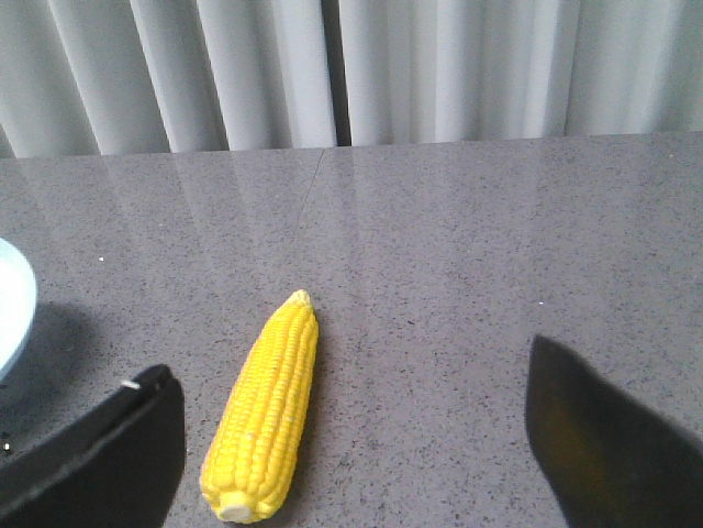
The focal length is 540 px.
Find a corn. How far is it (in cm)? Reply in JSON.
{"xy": [253, 455], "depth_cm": 28.8}
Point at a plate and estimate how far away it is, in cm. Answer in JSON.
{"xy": [18, 285], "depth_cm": 38.6}
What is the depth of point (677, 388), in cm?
35.7
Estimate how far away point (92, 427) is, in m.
0.087
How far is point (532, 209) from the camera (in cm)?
56.0
